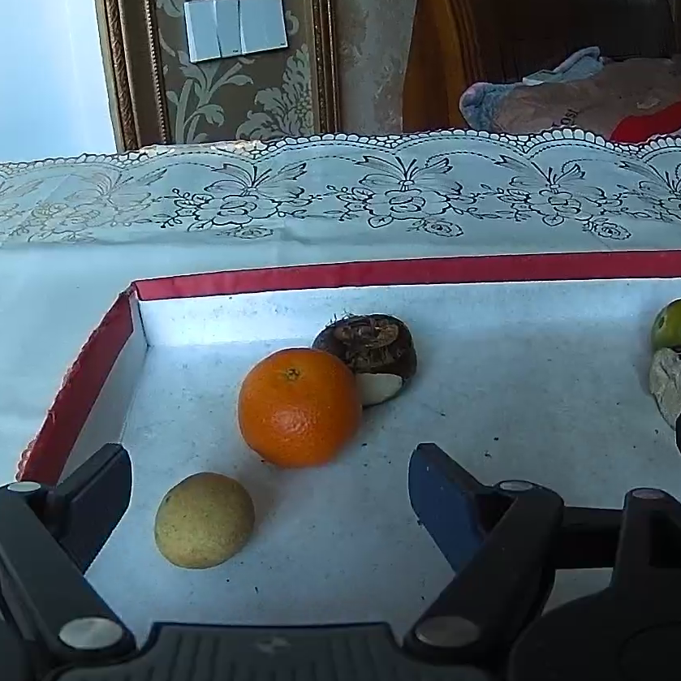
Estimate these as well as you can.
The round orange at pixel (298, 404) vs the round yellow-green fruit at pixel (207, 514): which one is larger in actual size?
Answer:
round orange
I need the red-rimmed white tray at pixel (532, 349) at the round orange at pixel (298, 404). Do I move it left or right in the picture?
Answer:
left
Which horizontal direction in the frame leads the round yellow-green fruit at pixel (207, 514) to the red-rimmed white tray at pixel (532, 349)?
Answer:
right
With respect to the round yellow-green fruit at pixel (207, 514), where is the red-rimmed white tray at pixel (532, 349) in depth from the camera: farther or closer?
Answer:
farther
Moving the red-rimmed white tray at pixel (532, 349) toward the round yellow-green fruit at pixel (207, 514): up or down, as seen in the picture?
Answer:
down
